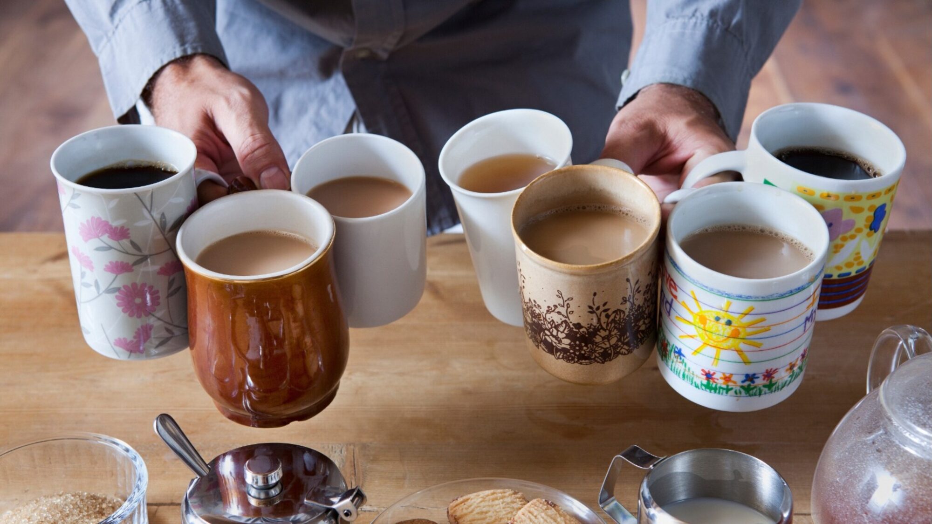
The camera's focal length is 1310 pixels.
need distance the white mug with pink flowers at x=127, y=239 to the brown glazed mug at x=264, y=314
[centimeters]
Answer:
approx 8.7 cm
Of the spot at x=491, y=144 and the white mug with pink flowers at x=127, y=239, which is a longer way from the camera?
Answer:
It's the spot at x=491, y=144.
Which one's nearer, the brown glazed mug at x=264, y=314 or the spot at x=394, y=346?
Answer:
The brown glazed mug at x=264, y=314 is closer to the camera.
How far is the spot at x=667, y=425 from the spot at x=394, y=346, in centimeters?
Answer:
The distance is about 17.5 cm.
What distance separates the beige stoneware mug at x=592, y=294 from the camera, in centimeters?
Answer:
66.0 cm or so.
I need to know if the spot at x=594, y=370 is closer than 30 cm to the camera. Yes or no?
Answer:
No
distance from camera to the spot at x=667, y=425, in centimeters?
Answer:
Depth: 74.6 cm.
